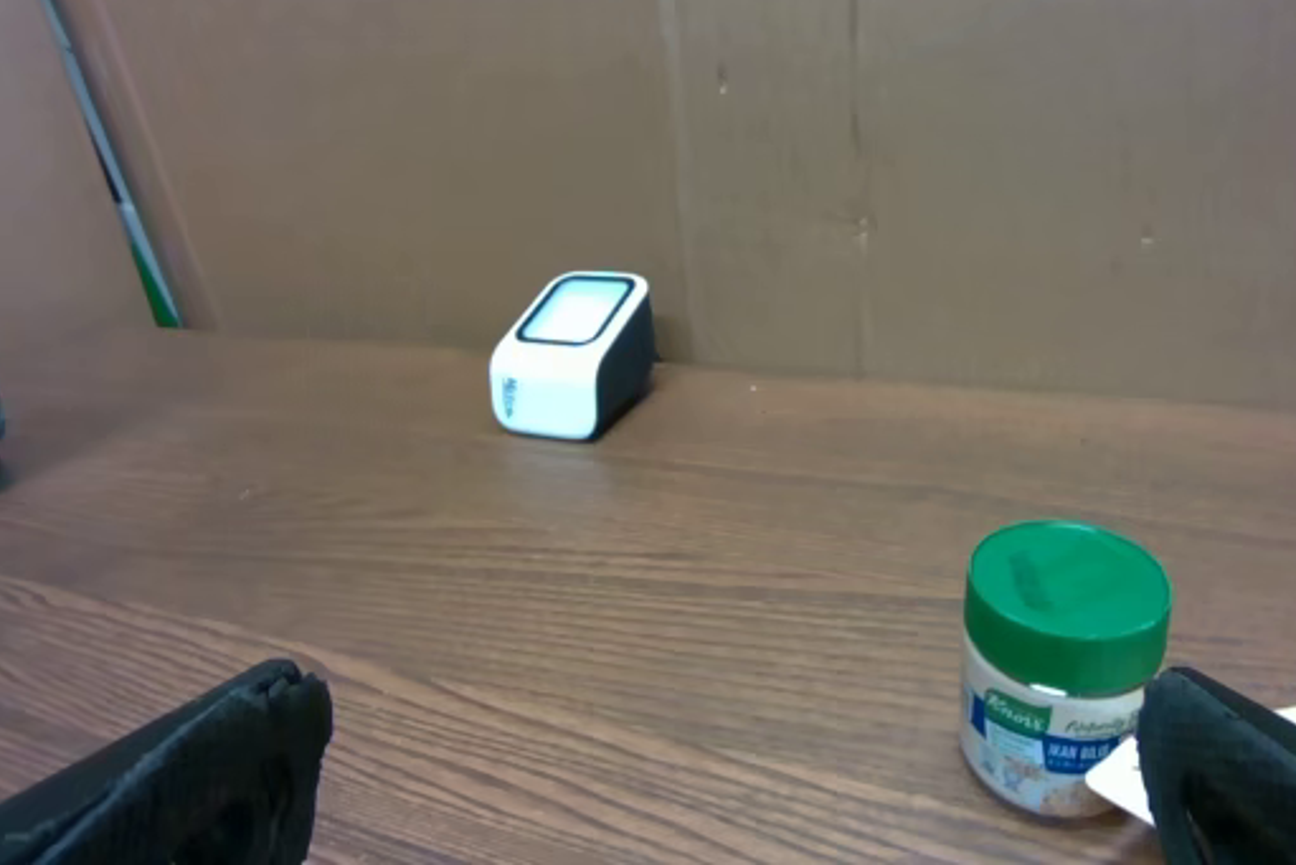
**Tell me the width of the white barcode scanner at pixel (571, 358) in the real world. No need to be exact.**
12 centimeters

